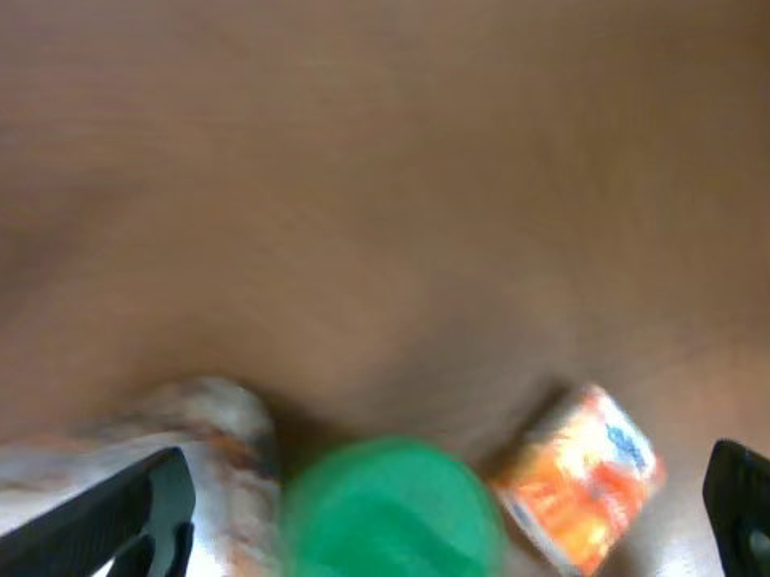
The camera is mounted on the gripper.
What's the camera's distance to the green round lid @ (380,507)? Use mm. Roughly 145 mm from the viewpoint.
